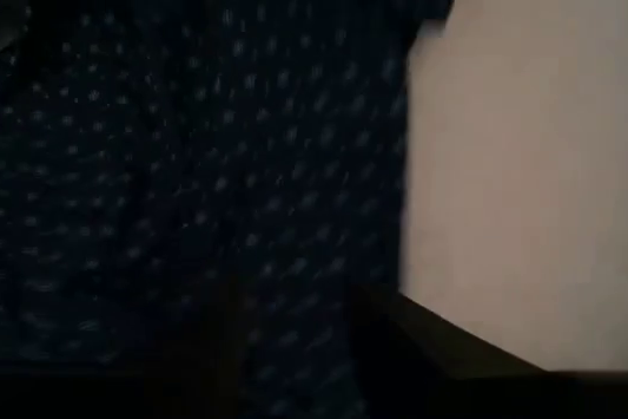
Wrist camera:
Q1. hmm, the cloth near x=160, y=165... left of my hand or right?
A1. Left

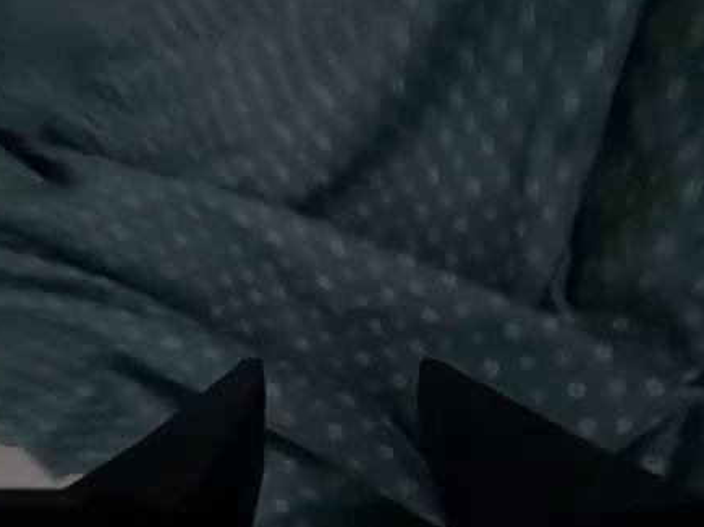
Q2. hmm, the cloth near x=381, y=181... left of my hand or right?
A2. Right

